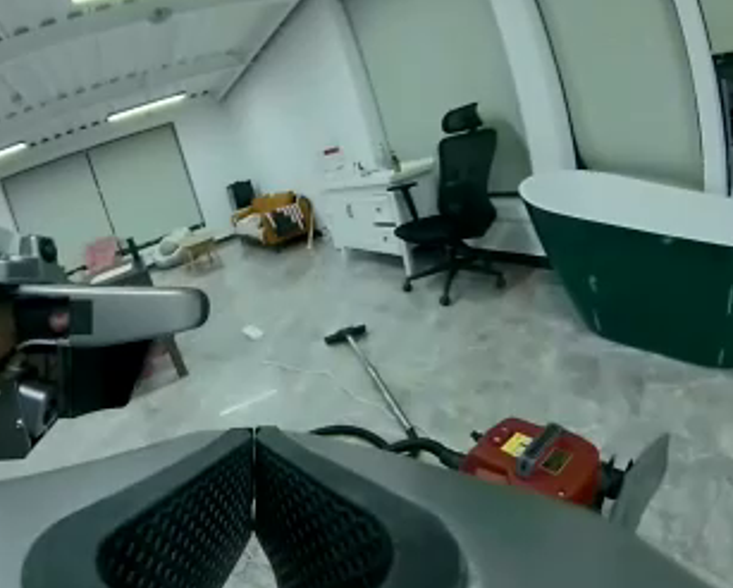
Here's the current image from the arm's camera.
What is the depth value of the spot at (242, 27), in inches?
134 inches
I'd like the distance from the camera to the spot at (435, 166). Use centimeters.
285 centimeters
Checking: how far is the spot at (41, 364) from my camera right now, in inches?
6 inches
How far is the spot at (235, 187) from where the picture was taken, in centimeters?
552 centimeters
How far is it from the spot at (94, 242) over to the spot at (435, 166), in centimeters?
501 centimeters
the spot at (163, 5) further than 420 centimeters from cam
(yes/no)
no
